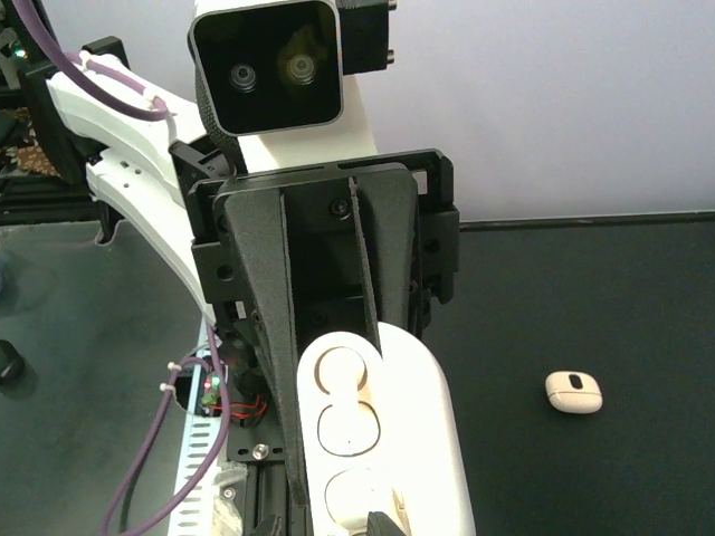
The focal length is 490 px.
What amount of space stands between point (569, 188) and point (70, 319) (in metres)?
0.752

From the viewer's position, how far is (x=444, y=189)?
0.602 feet

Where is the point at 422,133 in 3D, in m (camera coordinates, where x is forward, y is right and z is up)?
(0.692, 0.090, 0.189)

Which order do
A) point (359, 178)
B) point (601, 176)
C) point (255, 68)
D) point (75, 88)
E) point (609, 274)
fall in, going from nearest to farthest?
point (255, 68)
point (359, 178)
point (75, 88)
point (609, 274)
point (601, 176)

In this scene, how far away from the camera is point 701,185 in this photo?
812 mm

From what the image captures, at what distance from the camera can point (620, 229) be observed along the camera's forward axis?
2.448ft

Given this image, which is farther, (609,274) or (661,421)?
(609,274)

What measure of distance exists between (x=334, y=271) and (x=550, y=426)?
0.440 m

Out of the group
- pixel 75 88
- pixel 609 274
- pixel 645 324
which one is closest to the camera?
pixel 75 88

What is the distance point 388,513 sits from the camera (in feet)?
0.332

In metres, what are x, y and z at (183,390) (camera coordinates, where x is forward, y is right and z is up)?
(0.527, -0.196, -0.138)

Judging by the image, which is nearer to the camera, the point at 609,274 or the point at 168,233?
the point at 168,233

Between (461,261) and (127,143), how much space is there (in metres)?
0.465

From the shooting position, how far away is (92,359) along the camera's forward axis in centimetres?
54.9

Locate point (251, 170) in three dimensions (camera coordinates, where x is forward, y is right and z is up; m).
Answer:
(0.185, -0.041, 0.038)

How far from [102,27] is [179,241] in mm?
336

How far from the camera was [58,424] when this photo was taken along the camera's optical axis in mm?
491

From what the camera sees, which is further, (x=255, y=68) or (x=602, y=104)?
(x=602, y=104)

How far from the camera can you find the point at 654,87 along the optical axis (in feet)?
2.223

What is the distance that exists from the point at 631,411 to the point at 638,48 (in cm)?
44.2

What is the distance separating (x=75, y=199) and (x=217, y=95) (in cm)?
74.3

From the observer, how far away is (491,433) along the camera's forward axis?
20.27 inches

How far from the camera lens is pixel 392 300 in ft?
0.465
